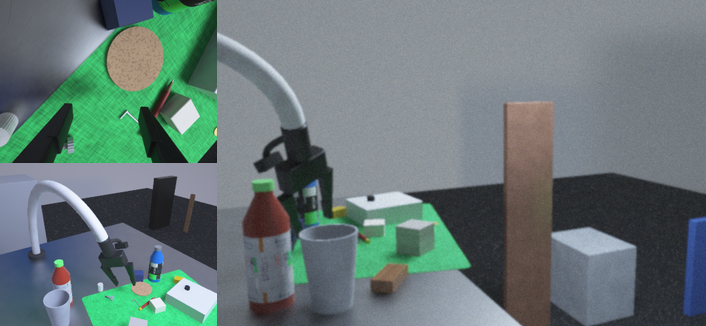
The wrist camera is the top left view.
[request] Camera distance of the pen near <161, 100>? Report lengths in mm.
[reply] 210 mm
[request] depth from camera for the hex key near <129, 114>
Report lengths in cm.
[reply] 20.3 cm
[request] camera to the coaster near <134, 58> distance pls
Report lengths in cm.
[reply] 18.3 cm
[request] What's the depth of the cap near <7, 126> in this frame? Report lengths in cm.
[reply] 13.3 cm
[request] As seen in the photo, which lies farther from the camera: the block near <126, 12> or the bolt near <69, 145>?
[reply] the bolt
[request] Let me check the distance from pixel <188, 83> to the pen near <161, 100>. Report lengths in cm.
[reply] 6.2 cm
